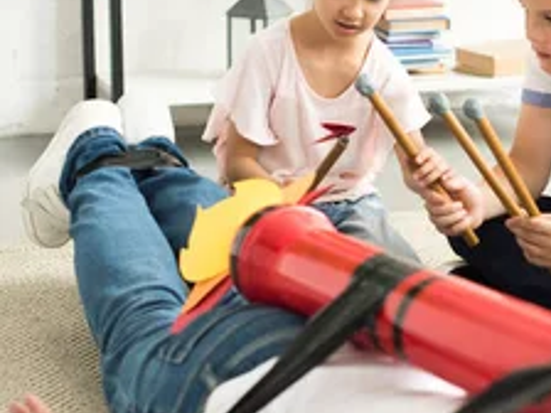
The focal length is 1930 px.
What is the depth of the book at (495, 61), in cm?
392.8
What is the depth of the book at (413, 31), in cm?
388.0
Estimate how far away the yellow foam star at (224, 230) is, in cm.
211.9
